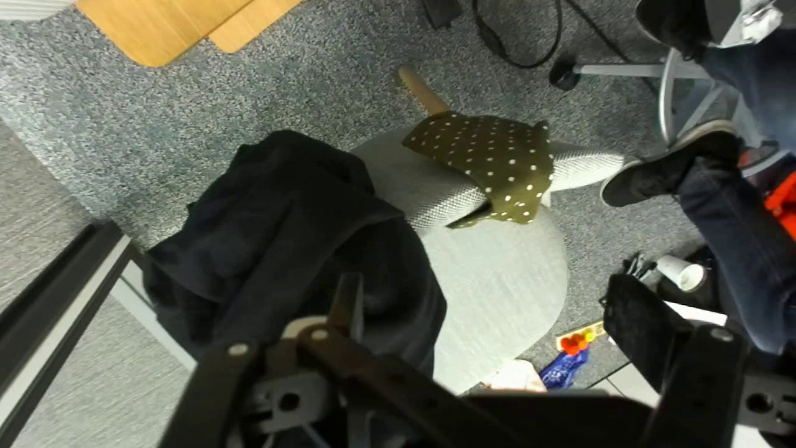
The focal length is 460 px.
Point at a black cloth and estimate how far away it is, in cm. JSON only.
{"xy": [291, 224], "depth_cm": 26.3}
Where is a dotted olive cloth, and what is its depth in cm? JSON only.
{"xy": [490, 147], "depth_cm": 34.6}
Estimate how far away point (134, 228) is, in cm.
107.6
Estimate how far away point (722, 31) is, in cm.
32.9
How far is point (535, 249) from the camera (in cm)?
76.9
